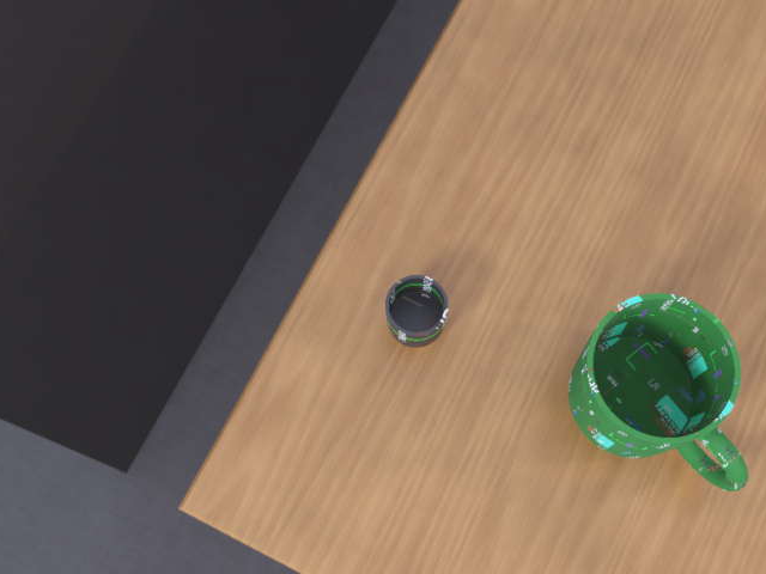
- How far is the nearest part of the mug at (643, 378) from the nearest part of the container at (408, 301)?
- about 0.069 meters
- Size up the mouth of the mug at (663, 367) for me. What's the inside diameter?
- about 0.065 meters
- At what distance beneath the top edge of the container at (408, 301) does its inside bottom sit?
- about 0.024 meters
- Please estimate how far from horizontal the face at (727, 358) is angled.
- about 88 degrees
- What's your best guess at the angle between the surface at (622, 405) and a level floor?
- about 0 degrees
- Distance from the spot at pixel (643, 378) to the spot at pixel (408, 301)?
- about 0.129 meters
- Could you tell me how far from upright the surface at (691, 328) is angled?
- about 2 degrees
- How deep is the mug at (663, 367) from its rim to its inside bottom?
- about 0.065 meters
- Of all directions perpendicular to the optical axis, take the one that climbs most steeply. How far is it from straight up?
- about 74 degrees
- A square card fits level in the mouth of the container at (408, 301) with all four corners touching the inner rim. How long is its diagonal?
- about 0.028 meters
